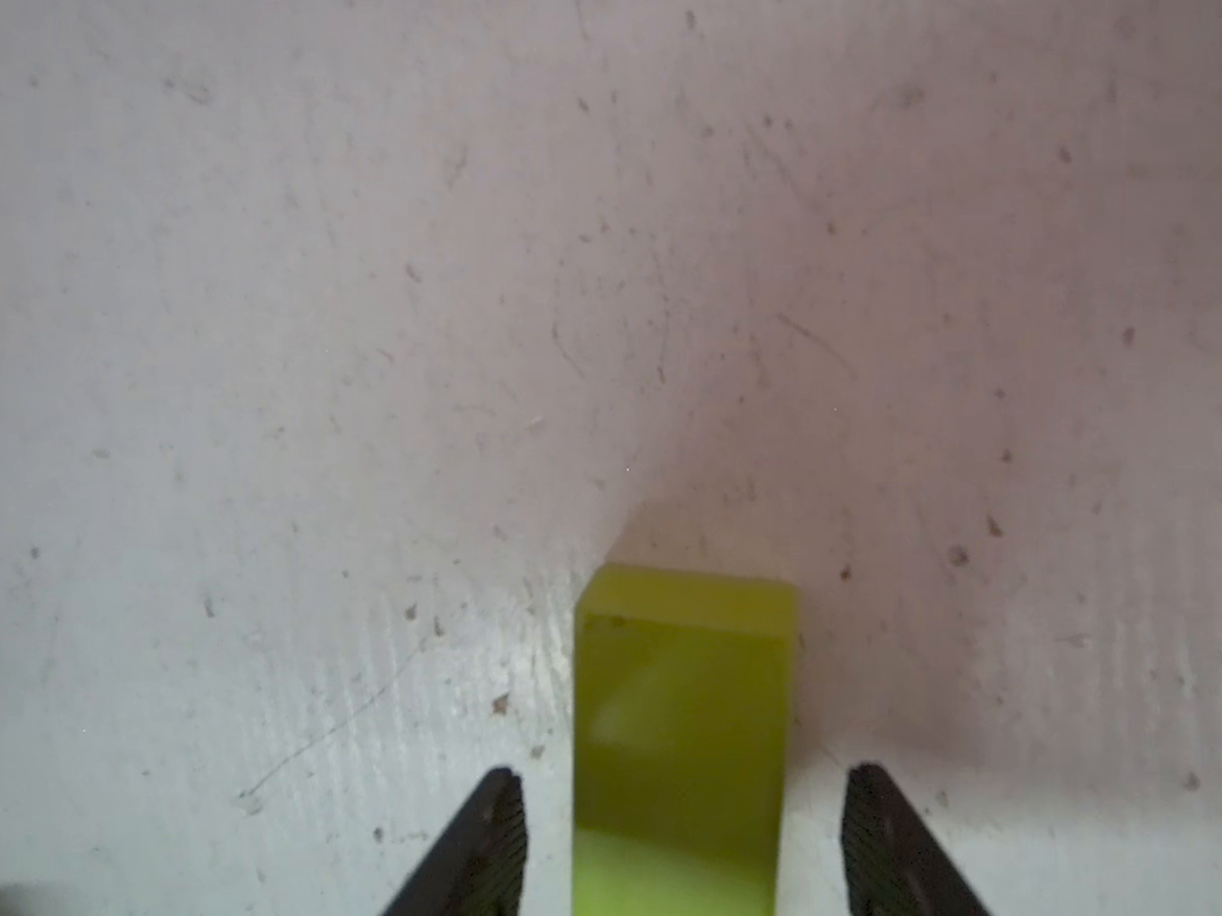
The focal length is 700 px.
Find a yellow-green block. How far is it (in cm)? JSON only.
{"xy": [679, 639], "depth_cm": 9.0}
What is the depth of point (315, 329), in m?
0.105
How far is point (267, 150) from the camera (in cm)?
10.1
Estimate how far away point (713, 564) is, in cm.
10.5
